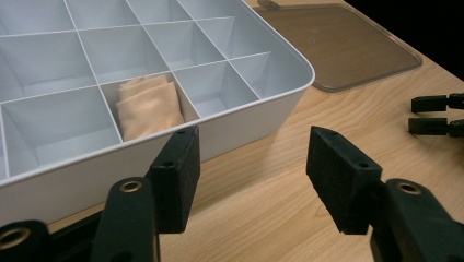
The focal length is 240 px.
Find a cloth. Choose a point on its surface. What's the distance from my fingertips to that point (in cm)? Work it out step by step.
Where the fingertips would meet: pixel (252, 147), depth: about 11.4 cm
Cloth: pixel (148, 107), depth: about 19.7 cm
Forward = object depth - fingertip depth = 19.7 - 11.4 = 8.3 cm
Right of the fingertips: about -7.9 cm
Down from the fingertips: about -2.7 cm
Straight-line distance = sqrt(forward^2 + right^2 + down^2) = sqrt(8.3^2 + (-7.9)^2 + (-2.7)^2) = 11.8 cm
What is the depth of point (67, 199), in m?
0.155
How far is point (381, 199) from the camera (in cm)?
6.8
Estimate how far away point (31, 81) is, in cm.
23.7
